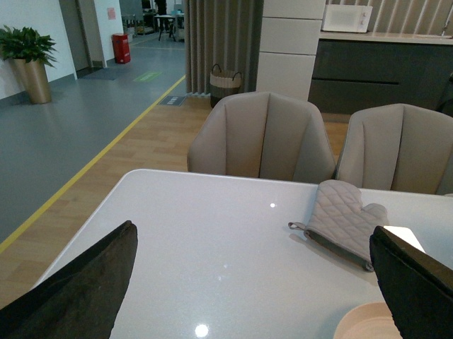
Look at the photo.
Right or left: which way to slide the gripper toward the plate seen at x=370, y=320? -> right
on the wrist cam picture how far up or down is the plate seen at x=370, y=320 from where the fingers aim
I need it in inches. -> down: 13.5
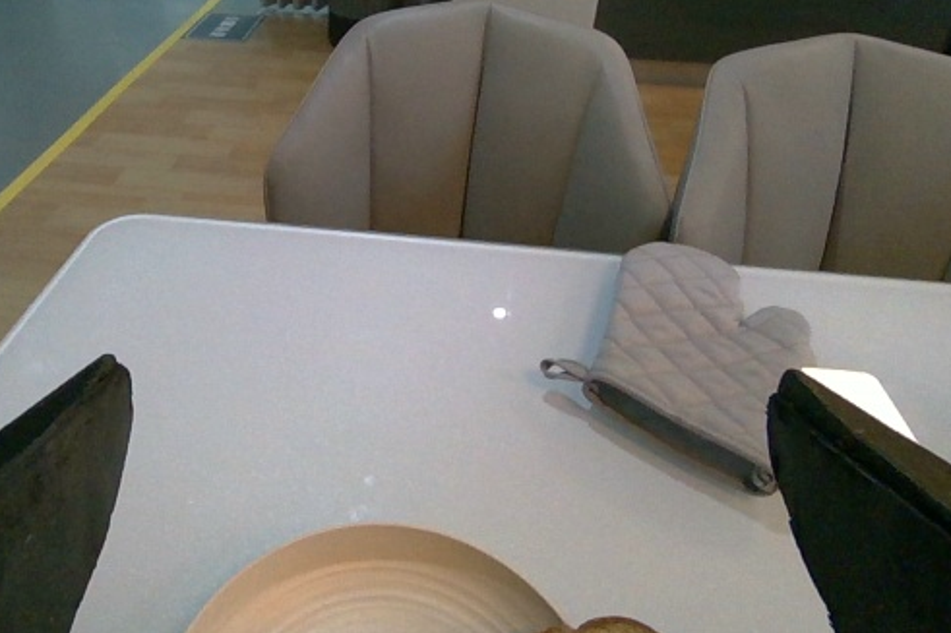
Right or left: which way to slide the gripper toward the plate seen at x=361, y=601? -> left
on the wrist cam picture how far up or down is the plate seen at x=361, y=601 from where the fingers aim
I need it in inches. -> down: 13.7
